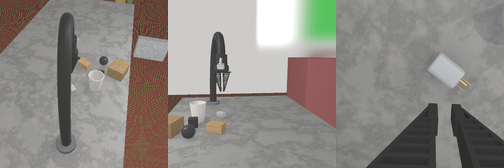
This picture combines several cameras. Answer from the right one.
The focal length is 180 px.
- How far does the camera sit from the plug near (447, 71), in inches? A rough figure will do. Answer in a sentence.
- The distance from the camera to the plug near (447, 71) is 10 inches.
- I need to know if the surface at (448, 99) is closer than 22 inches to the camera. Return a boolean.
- True
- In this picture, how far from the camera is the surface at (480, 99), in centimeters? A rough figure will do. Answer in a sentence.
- From where the picture was taken, the surface at (480, 99) is about 29 centimeters away.
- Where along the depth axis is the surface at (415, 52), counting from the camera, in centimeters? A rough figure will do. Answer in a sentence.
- From the viewpoint of this photo, the surface at (415, 52) is 28 centimeters away.
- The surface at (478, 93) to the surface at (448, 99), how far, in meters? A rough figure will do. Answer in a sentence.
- The distance from the surface at (478, 93) to the surface at (448, 99) is 0.05 meters.
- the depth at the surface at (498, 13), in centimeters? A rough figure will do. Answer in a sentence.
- The camera sees the surface at (498, 13) at a depth of 25 centimeters.
